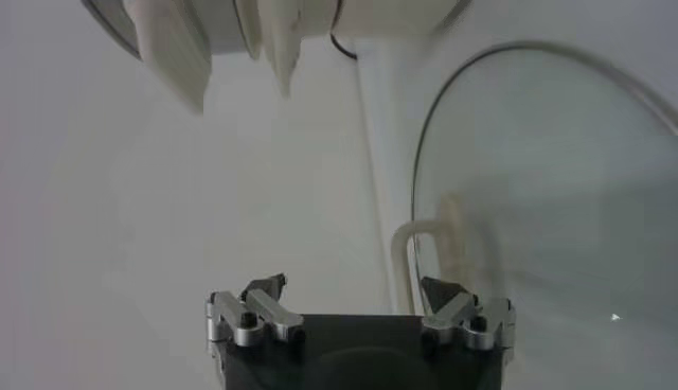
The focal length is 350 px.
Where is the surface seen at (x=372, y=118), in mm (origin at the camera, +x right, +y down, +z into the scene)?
(45, -110, 491)

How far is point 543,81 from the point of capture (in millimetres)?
179

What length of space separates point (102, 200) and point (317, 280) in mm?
328

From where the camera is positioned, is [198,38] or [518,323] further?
[518,323]

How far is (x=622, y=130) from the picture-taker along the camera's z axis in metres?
0.143

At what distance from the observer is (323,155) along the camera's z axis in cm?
53.3

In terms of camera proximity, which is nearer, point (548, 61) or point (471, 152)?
point (548, 61)

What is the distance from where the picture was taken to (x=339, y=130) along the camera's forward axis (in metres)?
0.537

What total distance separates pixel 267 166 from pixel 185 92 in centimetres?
33.2

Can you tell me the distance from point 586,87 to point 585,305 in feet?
0.355

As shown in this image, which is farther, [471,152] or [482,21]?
[471,152]

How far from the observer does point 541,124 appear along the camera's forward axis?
0.606ft

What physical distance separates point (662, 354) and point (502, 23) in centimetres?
18.2

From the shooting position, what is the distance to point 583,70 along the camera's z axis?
15.7 cm

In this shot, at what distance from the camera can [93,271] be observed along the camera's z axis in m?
0.482

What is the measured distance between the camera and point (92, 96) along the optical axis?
0.502 meters

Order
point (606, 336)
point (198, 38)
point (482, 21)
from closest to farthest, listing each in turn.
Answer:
point (606, 336)
point (198, 38)
point (482, 21)

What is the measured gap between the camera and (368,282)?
0.520m

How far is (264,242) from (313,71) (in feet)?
0.883

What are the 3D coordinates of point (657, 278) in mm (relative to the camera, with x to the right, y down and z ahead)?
(130, 34, 142)

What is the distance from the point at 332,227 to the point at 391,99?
0.701 feet

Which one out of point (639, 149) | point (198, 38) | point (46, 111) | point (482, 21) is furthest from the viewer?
point (46, 111)

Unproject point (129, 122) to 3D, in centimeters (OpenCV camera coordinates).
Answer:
(-30.9, -10.8, 50.6)
